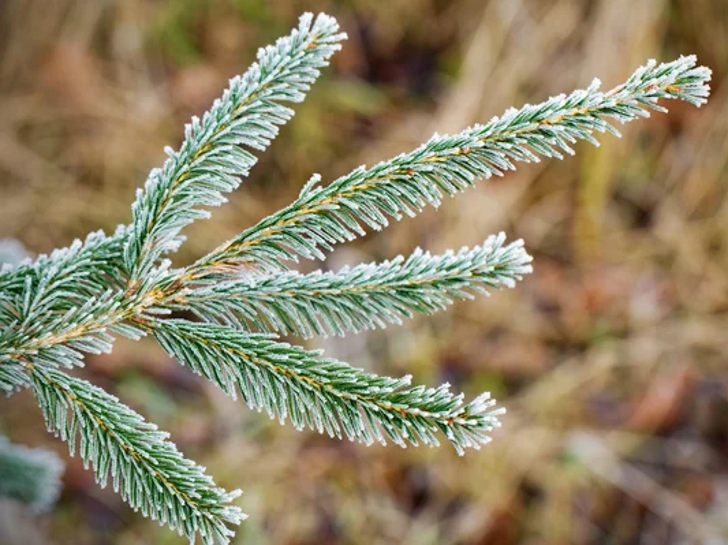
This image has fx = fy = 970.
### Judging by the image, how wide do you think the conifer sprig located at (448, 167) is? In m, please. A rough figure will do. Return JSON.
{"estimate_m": 0.02}

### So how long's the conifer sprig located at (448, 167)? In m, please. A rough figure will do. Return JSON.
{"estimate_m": 0.17}

